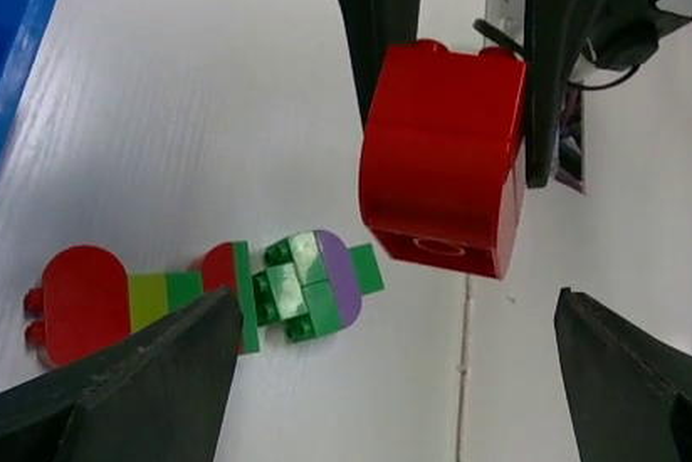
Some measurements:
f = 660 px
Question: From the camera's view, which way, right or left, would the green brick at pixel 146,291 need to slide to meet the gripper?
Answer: right

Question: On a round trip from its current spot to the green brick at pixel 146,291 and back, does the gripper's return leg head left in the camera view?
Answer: no

